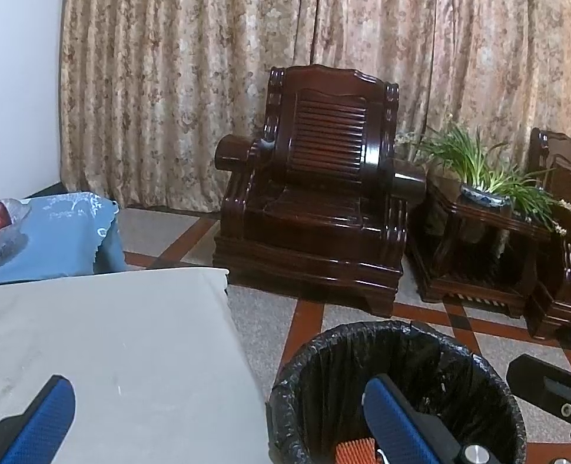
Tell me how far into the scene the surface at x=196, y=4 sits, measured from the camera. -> Somewhere near 1919 mm.
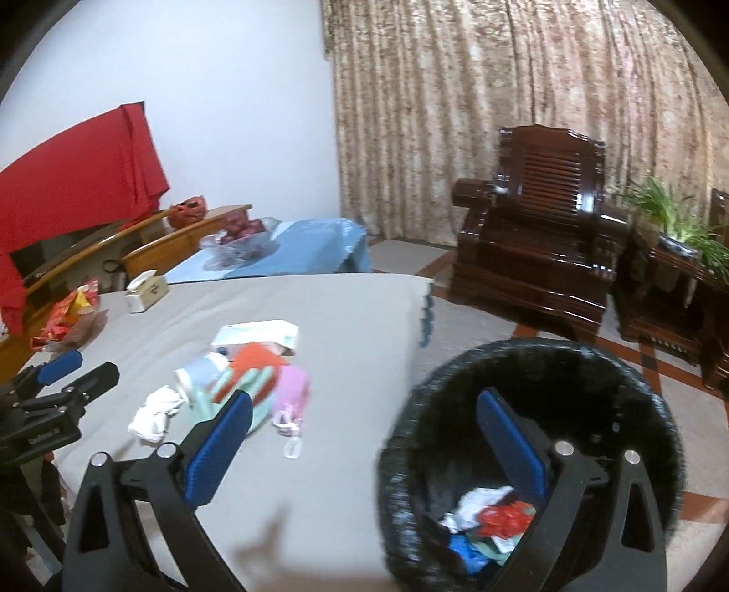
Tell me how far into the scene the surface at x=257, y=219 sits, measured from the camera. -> Somewhere near 806 mm.
